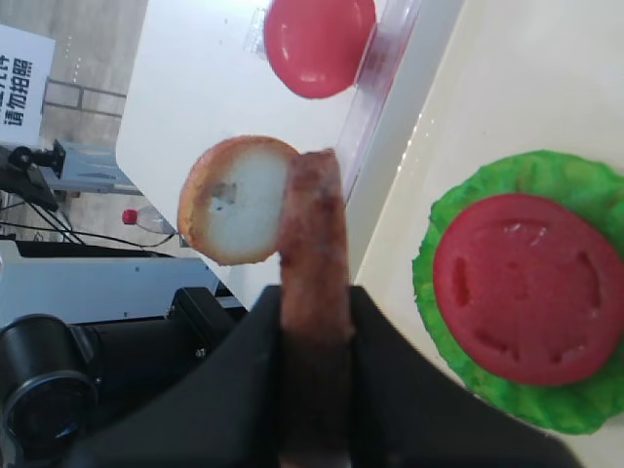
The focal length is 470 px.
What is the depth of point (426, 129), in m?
0.283
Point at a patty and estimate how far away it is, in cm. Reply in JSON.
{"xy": [314, 244], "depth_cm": 9.3}
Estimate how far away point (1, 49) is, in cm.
194.9
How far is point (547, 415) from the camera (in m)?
0.193
